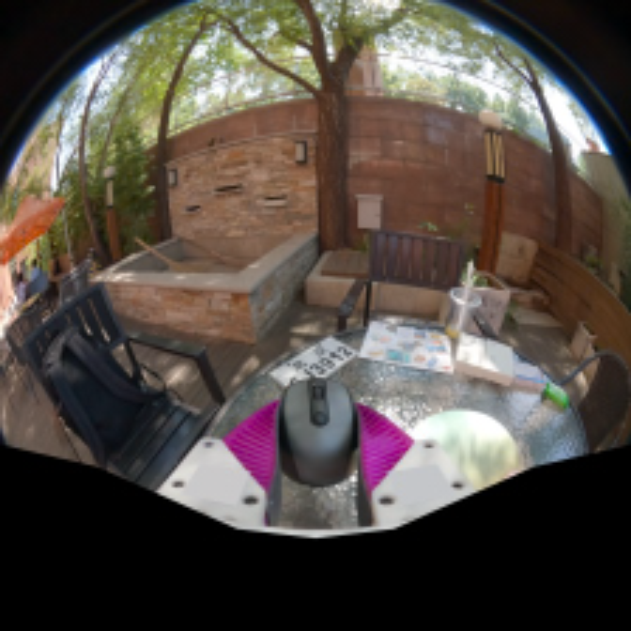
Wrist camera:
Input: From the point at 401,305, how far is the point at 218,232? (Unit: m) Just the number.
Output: 2.89
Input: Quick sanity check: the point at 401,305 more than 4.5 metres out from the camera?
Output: No.
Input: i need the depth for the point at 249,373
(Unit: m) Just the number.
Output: 1.52
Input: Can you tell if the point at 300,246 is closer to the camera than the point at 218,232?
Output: Yes.
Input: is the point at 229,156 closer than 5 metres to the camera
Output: Yes.
